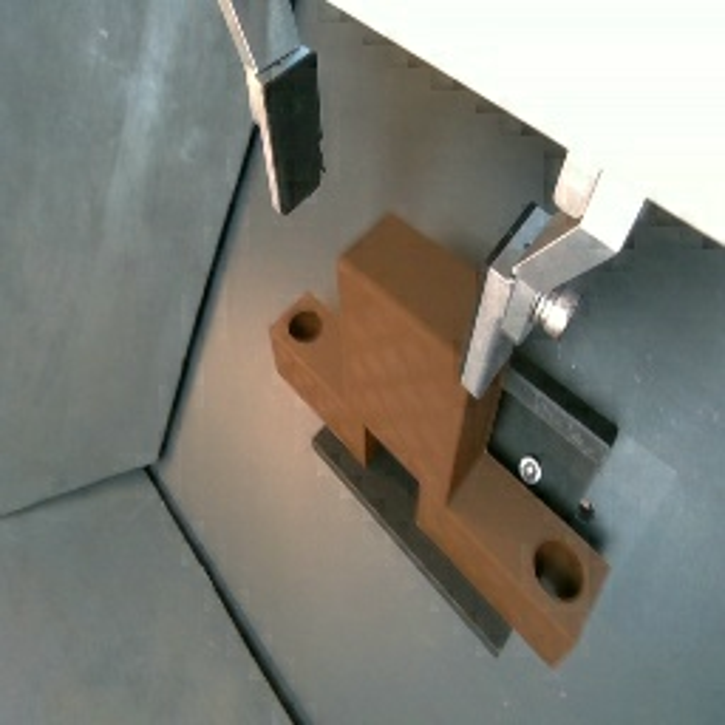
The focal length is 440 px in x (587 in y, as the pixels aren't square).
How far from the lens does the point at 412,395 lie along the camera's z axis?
16.6cm

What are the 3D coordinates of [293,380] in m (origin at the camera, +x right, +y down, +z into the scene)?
(-0.035, 0.008, 0.250)

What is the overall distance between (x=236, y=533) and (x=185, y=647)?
69 mm

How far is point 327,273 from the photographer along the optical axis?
283mm

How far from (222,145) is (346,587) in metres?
0.24

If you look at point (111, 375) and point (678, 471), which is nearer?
point (678, 471)

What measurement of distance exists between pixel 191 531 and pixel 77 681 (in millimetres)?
104

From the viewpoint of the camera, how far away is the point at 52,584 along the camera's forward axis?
0.35 meters

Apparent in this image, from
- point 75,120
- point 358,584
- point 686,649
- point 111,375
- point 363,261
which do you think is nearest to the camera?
point 363,261

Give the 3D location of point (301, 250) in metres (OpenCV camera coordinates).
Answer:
(-0.035, -0.055, 0.294)

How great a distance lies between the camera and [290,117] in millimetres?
147

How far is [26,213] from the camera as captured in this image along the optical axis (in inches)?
12.25

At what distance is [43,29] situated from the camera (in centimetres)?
28.2

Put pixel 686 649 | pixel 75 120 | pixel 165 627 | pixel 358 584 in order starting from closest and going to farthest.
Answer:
1. pixel 686 649
2. pixel 358 584
3. pixel 75 120
4. pixel 165 627

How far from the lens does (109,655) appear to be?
319 mm

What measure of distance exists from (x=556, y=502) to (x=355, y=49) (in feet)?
0.73

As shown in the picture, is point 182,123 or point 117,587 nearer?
point 182,123

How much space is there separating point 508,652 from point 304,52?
8.77 inches

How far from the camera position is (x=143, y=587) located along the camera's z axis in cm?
34.1

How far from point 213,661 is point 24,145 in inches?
11.78

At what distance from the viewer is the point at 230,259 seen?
1.090ft

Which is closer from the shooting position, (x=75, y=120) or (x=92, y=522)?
(x=75, y=120)

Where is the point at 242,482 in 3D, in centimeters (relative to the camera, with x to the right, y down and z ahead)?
(-8.3, 6.7, 32.8)
